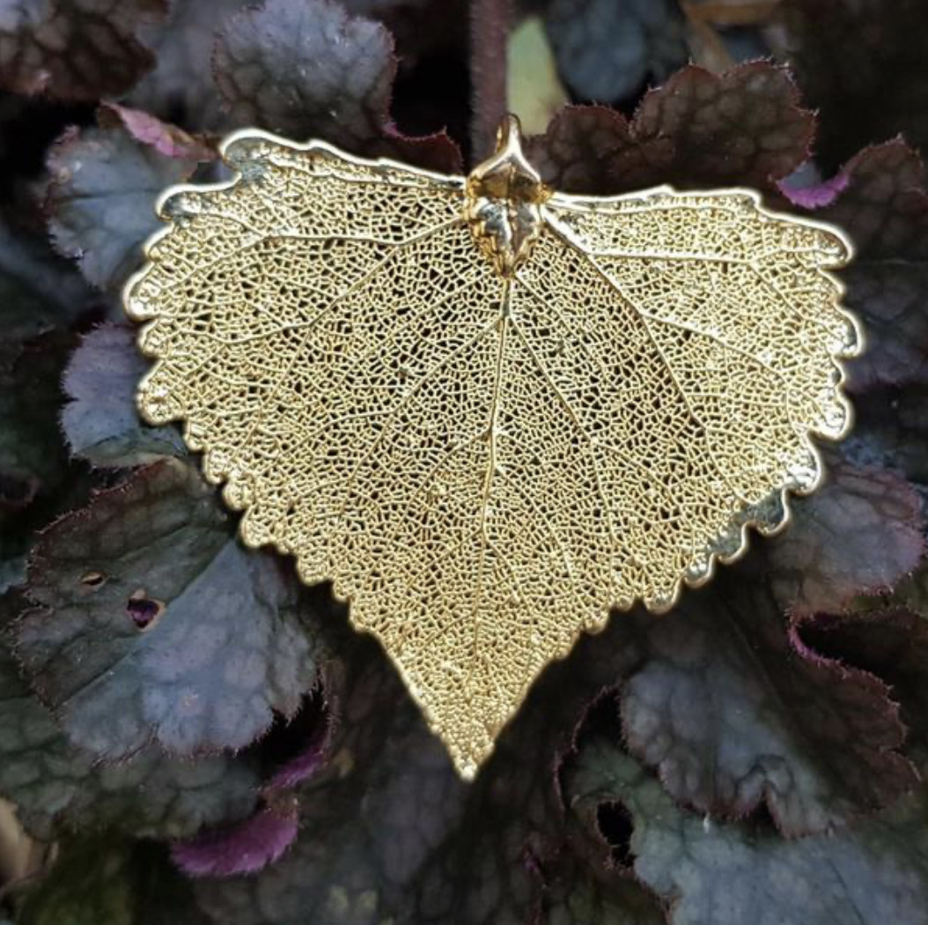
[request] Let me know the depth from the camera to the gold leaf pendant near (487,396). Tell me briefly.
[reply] 158 millimetres from the camera.
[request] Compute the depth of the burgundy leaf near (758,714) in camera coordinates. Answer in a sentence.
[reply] That's 170 millimetres.
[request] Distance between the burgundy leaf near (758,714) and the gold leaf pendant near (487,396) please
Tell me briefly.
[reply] Just about 38 millimetres.
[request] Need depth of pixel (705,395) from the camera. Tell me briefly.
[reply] About 159 millimetres from the camera.
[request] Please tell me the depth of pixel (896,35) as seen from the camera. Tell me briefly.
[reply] Somewhere near 175 millimetres.
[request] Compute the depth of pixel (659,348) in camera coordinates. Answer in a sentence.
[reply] It's roughly 158 millimetres from the lens.
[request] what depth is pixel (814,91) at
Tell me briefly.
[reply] 179 millimetres from the camera.
